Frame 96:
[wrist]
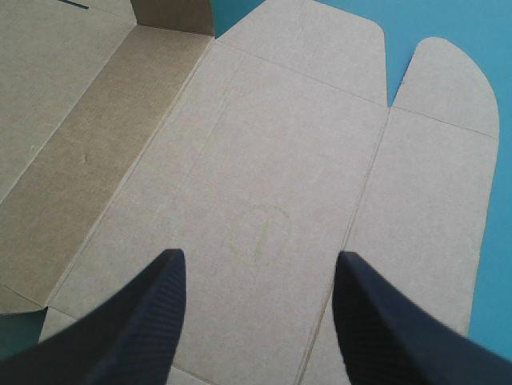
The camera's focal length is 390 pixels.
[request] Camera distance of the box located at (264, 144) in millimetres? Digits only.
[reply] 360
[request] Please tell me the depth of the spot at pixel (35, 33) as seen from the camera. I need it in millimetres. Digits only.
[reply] 428
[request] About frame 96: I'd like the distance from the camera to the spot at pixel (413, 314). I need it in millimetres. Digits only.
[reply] 85
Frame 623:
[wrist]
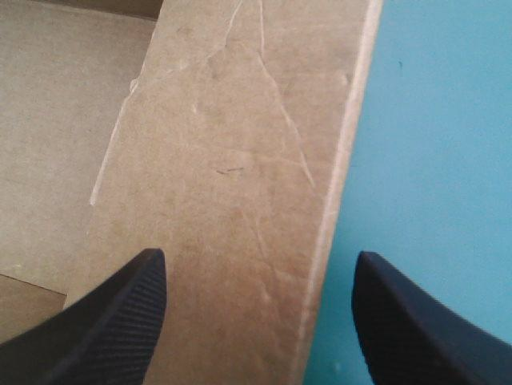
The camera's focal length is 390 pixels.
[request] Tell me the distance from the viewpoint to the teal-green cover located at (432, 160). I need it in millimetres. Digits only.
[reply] 222
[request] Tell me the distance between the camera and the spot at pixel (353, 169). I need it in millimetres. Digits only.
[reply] 227
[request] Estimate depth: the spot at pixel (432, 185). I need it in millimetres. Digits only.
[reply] 220
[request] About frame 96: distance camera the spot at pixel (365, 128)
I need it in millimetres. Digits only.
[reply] 369
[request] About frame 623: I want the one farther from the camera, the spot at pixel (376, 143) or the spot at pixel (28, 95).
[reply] spot at pixel (28, 95)
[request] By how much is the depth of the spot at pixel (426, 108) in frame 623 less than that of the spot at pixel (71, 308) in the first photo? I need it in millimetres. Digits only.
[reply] 68
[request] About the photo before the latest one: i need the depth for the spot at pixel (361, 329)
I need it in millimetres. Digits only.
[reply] 96
